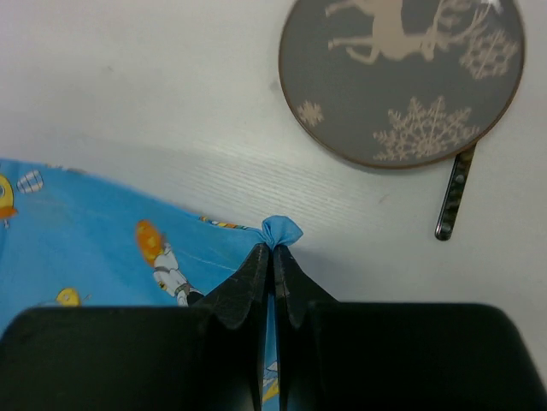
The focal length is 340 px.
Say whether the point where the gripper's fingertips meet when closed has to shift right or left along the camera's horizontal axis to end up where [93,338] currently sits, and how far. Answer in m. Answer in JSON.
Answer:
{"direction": "left", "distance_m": 0.017}

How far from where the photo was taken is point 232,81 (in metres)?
0.35

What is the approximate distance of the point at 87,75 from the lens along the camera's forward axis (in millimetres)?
378

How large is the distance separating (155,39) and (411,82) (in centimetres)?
27.1

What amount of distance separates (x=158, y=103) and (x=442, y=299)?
0.34 m

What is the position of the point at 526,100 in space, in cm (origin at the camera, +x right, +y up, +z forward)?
(23.1, 9.3, 30.0)

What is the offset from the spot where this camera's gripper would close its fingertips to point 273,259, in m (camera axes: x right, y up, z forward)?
(0.001, 0.000, -0.024)

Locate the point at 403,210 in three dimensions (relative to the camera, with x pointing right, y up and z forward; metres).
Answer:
(0.124, -0.006, 0.312)

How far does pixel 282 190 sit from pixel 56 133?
26.7 centimetres

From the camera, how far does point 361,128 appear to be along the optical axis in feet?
1.02

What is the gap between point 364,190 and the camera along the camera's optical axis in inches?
12.56

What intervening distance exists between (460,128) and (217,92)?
235mm

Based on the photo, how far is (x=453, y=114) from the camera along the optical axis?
0.981 ft

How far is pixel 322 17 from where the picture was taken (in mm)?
322

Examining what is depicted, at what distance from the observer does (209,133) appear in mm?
348

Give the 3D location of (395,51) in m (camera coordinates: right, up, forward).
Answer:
(0.118, 0.144, 0.316)

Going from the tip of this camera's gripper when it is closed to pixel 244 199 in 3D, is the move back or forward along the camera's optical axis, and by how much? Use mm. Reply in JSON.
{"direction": "forward", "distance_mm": 189}

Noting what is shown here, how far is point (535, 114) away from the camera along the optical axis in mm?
298

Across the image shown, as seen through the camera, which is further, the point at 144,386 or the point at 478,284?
the point at 478,284

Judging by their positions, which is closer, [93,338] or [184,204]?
[93,338]

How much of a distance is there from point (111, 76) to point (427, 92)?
33.1 centimetres

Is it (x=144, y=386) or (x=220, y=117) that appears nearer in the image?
(x=144, y=386)

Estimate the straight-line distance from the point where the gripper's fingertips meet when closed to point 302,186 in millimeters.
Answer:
187

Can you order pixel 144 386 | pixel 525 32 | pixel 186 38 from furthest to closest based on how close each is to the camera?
pixel 186 38, pixel 525 32, pixel 144 386

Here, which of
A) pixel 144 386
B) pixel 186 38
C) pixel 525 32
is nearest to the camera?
pixel 144 386

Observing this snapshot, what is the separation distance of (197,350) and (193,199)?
0.32 m

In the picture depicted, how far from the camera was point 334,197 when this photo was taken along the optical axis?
0.32 m
